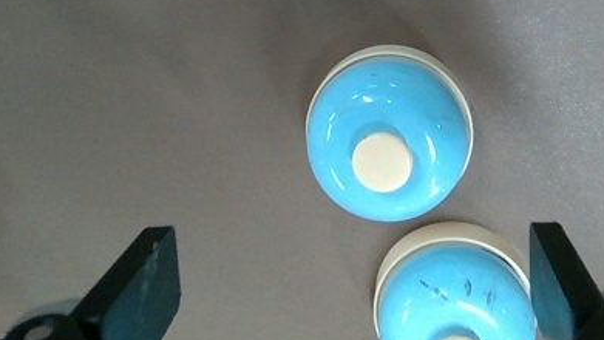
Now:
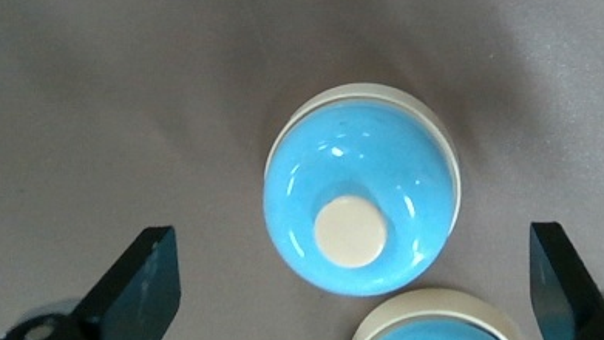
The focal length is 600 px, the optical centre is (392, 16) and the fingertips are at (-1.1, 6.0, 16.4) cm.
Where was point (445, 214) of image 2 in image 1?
[460, 152]
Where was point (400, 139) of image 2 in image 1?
[422, 89]
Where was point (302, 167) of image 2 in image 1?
[339, 113]
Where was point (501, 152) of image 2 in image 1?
[507, 103]
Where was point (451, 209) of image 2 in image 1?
[465, 149]
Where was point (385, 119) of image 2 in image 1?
[409, 73]
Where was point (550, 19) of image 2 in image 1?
out of view
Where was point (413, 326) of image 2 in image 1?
[434, 250]
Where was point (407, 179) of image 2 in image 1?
[428, 121]
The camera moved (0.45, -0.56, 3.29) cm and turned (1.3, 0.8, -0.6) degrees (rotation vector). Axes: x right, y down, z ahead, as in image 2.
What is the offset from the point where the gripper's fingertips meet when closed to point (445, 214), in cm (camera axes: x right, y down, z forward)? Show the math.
Match in image 1: (460, 152)
Lens distortion: small
Corrected for the turn = (460, 152) rotated by (-1.3, -0.8, 0.6) degrees = (450, 167)
Disparity in y = 167 - 214 = -47 px
Pixels from centre = 167 - 16 = 151 px
Depth = (focal length * move down - pixels from centre * move ahead) / disparity = (600 * (-0.56) - 151 * 3.29) / (-47) = (-336 - 496.79) / (-47) = -832.79 / (-47) = 17.7 cm
Right of the camera = (x - centre x) * depth / focal length = (445 - 392) * 17.7 / 600 = 1.6 cm
Down from the camera = (y - centre y) * depth / focal length = (214 - 16) * 17.7 / 600 = 5.8 cm
Offset = (right, down, depth) - fingertips = (1.6, 5.8, 17.7) - (-1.1, 6.0, 16.4) = (2.7, -0.2, 1.3) cm
Between the fingers? maybe
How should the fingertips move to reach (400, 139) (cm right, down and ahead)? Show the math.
Match in image 1: (422, 89)
Lens distortion: small
Corrected for the turn = (422, 89) rotated by (-1.3, -0.8, 0.6) degrees = (413, 103)
Disparity in y = 103 - 139 = -36 px
Pixels from centre = 103 - 16 = 87 px
Depth = (focal length * move down - pixels from centre * move ahead) / disparity = (600 * (-0.56) - 87 * 3.29) / (-36) = (-336 - 286.23) / (-36) = -622.23 / (-36) = 17.3 cm
Right of the camera = (x - centre x) * depth / focal length = (400 - 392) * 17.3 / 600 = 0.2 cm
Down from the camera = (y - centre y) * depth / focal length = (139 - 16) * 17.3 / 600 = 3.5 cm
Offset = (right, down, depth) - fingertips = (0.2, 3.5, 17.3) - (-1.1, 6.0, 16.4) = (1.3, -2.5, 0.9) cm
Between the fingers? no
